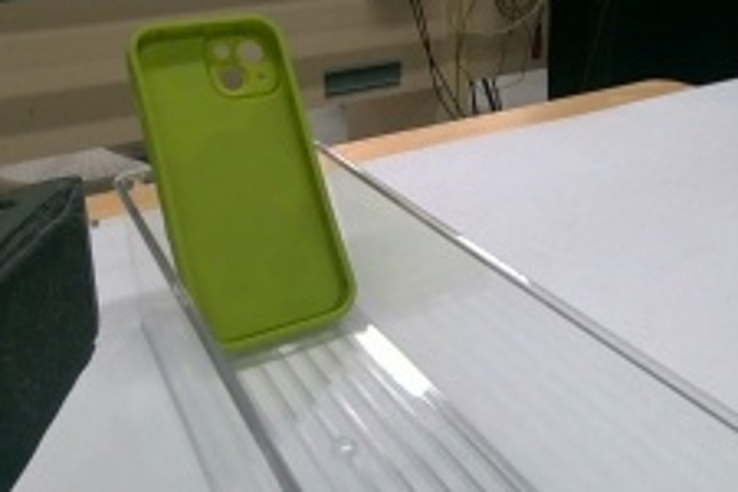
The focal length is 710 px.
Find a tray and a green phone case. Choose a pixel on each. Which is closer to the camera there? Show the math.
Tray: at (454, 428), depth ≈ 26.5 cm
Green phone case: at (241, 185), depth ≈ 32.8 cm
Depths: 26.5 < 32.8
Answer: tray
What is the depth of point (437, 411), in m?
0.27
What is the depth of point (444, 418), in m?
0.27
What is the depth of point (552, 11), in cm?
162.1
